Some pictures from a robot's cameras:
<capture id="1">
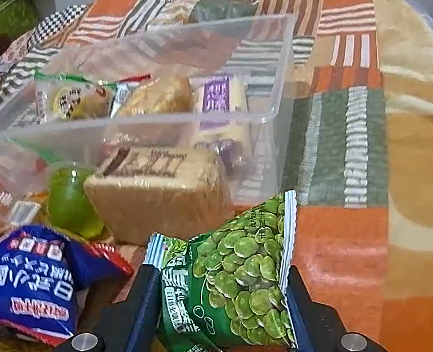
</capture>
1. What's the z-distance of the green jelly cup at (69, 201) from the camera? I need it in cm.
~21.4 cm
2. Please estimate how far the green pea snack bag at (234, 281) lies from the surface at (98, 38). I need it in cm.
~69.9 cm
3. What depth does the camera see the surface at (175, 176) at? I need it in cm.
~17.9 cm
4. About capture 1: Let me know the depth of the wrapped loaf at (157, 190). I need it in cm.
~17.7 cm
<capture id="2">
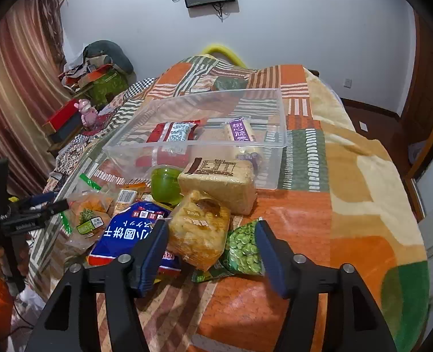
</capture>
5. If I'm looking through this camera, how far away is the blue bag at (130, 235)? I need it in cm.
~13.3 cm
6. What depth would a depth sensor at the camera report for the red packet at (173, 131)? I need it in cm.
~29.7 cm
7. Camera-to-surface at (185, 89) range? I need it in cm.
~57.8 cm
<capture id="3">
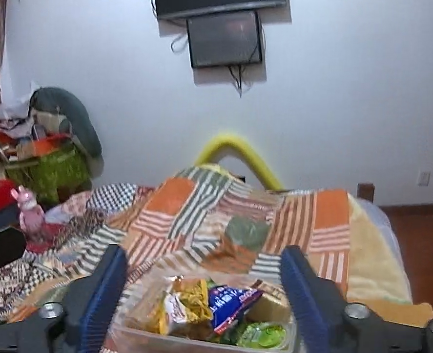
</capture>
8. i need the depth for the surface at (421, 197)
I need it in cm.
~164.4 cm
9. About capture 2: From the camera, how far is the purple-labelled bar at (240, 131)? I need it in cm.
~26.2 cm
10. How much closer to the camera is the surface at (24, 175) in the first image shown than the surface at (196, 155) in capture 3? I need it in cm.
158.1 cm
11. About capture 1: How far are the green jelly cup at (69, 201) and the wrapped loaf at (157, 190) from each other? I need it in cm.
~7.5 cm
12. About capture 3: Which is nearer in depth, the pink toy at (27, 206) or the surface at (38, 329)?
the surface at (38, 329)
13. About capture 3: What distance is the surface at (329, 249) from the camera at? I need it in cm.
~68.6 cm
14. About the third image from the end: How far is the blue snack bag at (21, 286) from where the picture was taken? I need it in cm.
~14.1 cm
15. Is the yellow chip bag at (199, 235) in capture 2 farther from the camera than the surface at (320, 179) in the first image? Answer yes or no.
no
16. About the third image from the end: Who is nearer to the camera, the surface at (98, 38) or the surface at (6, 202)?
the surface at (6, 202)
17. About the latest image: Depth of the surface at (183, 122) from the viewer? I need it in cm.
~178.7 cm
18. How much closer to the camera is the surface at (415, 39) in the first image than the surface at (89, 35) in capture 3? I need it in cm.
124.4 cm
